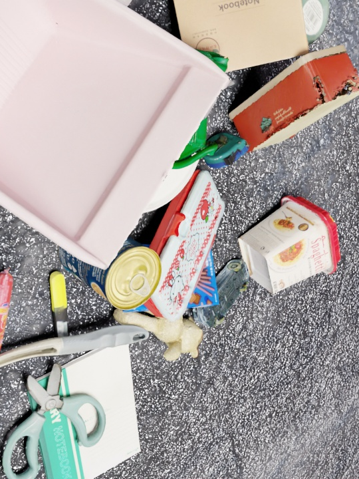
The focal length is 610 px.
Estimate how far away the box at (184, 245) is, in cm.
78.6
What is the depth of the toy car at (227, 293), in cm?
92.3
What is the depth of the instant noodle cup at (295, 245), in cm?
94.1
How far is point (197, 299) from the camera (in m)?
0.81
